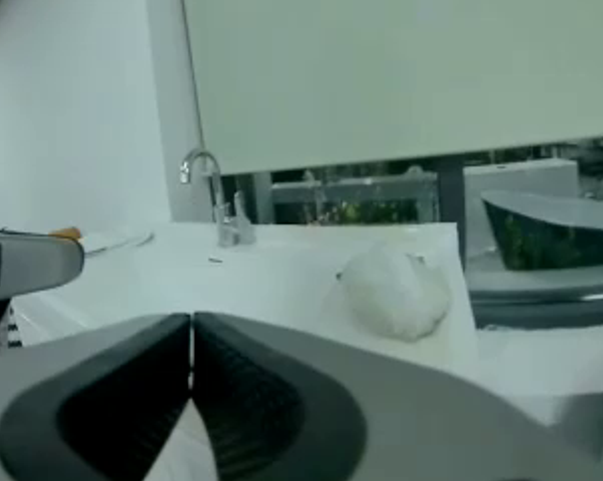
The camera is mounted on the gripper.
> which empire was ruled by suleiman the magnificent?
he ruled the ottoman empire.
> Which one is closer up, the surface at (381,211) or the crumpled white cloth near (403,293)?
crumpled white cloth near (403,293)
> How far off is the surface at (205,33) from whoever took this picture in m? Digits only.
0.862
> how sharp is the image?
fairly soft and blurry
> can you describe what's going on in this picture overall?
a gripper with dark inner pads is in the foreground, facing a white counter with a curved metal faucet and a bunched-up white item on it. behind the counter there's a window with a pale blind pulled partway down. some greenery shows through the gap below it.
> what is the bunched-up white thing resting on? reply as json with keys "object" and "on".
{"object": "bunched-up white thing", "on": "white counter"}
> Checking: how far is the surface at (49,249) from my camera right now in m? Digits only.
0.109
